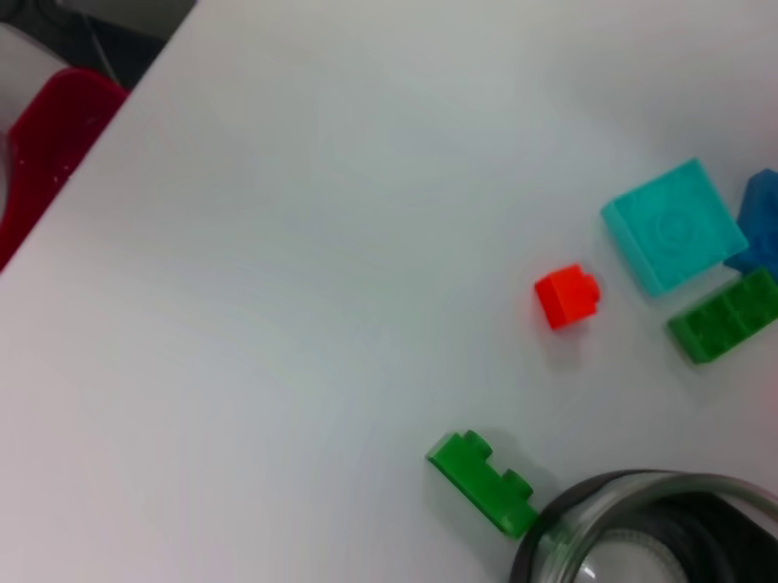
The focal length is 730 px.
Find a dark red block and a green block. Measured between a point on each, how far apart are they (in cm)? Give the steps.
Dark red block: pixel (568, 292), depth ≈ 21.5 cm
Green block: pixel (501, 497), depth ≈ 20.4 cm
Offset in the image plane ≈ 6.1 cm
Depth offset = 21.5 - 20.4 = 1.1 cm
Distance = sqrt(offset in the image plane^2 + depth offset^2) = sqrt(6.1^2 + 1.1^2) = 6.2 cm
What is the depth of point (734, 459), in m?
0.222
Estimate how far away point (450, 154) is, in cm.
23.3
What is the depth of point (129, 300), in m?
0.213
